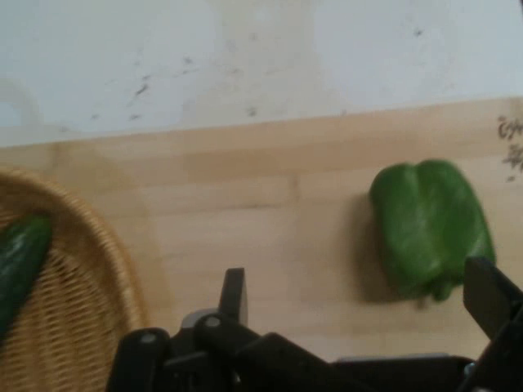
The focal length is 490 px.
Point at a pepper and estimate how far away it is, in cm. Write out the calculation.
Pixel: (428, 224)
Edge pixels: (419, 163), (446, 299)
Apparent span = √((446 − 419)² + (299 − 163)²) = 139 px
Real span ≈ 8.8 cm
Depth = focal length × real span ÷ apparent span = 490 × 8.8 ÷ 139 = 31.0 cm
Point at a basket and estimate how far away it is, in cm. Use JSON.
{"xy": [82, 309], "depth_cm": 36.0}
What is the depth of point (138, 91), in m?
0.41
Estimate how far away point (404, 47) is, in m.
0.39
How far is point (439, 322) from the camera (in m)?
0.33
